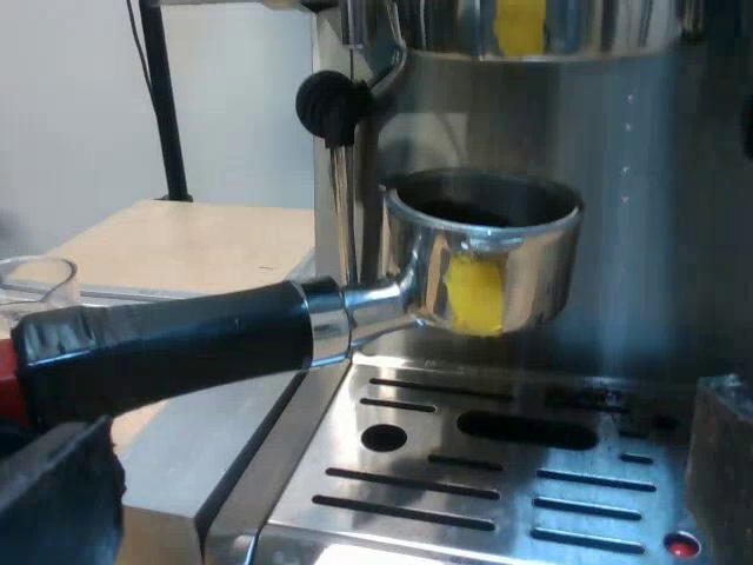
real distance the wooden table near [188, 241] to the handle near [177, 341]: 51.2 centimetres
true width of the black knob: 2.8 centimetres
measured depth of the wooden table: 67.5 centimetres
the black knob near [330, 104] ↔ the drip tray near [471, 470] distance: 15.6 centimetres
